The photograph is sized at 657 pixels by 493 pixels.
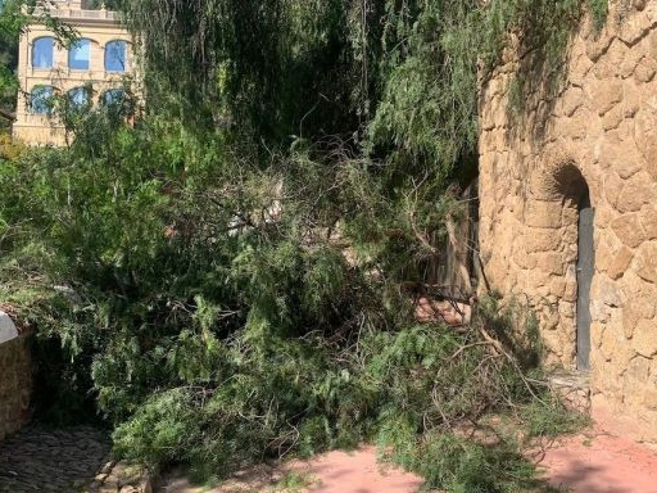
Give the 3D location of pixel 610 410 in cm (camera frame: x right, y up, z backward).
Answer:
(199, -115, -528)

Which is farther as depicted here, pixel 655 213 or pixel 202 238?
pixel 202 238

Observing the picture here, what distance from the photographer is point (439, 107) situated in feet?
25.0

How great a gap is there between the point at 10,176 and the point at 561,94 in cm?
620

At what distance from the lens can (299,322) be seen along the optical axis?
663 centimetres

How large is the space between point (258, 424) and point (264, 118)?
5.33m

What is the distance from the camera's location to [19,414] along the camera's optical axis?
20.0 ft

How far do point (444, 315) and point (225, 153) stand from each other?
10.3 feet

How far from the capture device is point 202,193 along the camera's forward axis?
7401 millimetres

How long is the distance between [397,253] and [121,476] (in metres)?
3.19

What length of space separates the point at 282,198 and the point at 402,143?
1.69 metres

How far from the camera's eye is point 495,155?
23.5ft

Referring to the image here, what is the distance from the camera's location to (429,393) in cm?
566

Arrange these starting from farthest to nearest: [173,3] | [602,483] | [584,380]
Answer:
[173,3], [584,380], [602,483]

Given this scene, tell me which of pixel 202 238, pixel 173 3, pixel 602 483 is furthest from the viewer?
pixel 173 3

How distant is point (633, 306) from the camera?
4982 millimetres

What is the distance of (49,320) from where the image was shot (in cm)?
623

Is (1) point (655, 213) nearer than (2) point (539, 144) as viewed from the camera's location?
Yes

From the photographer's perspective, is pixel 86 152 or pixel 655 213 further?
pixel 86 152

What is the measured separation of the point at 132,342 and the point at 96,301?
521 mm

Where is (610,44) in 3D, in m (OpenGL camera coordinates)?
(1.94, 1.39, -5.17)

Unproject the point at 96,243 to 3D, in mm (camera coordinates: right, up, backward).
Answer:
(-2054, 28, -6851)

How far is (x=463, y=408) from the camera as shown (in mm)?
5551
